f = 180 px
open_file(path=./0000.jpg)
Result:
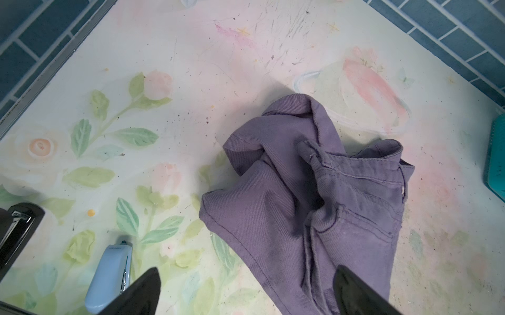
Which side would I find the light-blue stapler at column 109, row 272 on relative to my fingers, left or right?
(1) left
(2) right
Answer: 1
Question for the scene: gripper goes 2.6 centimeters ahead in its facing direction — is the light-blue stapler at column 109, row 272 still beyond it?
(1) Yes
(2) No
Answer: 1
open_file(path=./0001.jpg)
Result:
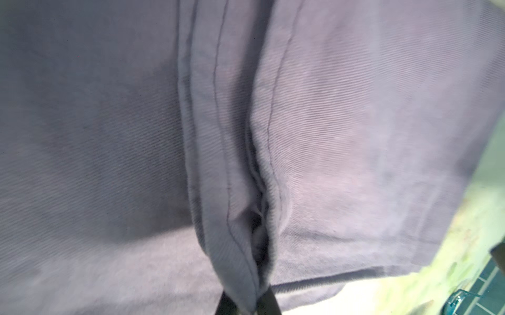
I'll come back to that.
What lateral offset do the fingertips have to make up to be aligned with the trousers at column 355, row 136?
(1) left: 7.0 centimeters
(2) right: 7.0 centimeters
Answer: 2
